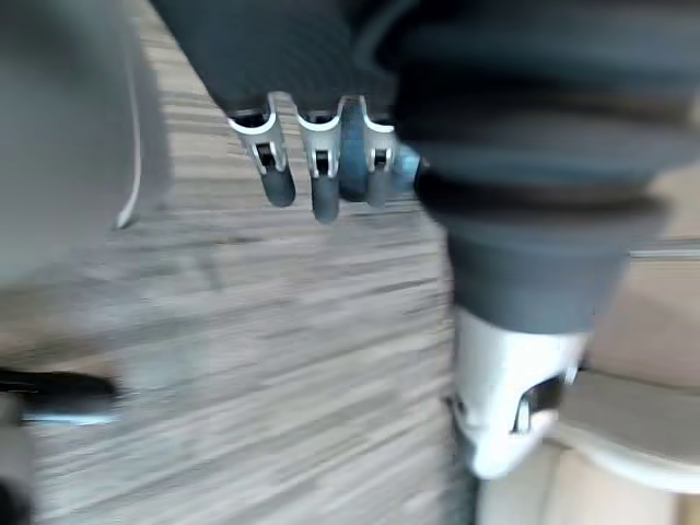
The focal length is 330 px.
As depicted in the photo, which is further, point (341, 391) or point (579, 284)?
point (341, 391)

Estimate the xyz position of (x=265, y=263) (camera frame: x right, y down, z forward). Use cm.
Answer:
(-17.5, -1.5, 60.4)

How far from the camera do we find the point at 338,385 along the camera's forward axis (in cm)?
70.1

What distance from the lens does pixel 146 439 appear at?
50.8 centimetres

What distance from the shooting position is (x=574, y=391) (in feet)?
2.489

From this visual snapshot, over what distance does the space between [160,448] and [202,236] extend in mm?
340

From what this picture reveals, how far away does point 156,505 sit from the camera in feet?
1.696

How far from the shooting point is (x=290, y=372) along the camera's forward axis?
0.638 metres

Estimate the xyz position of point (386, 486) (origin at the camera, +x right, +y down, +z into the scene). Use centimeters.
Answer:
(6.0, 50.6, 78.0)

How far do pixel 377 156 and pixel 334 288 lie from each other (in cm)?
56.1

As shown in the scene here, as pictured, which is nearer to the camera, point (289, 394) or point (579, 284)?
point (579, 284)

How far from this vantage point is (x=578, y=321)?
7.4cm

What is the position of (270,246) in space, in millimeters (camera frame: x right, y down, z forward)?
(-166, -45, 609)

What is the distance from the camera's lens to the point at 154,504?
51.6 cm

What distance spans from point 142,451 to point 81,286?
0.264 m

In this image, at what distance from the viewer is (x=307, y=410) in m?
0.661

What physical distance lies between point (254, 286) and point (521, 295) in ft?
1.882

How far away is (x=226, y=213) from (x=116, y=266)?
0.579 ft

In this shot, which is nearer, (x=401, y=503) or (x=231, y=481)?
(x=231, y=481)

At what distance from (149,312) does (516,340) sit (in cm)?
56.2

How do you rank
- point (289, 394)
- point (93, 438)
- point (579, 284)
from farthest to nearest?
point (289, 394)
point (93, 438)
point (579, 284)

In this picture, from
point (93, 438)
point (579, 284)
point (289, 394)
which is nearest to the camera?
point (579, 284)

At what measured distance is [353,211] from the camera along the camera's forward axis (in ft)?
2.334
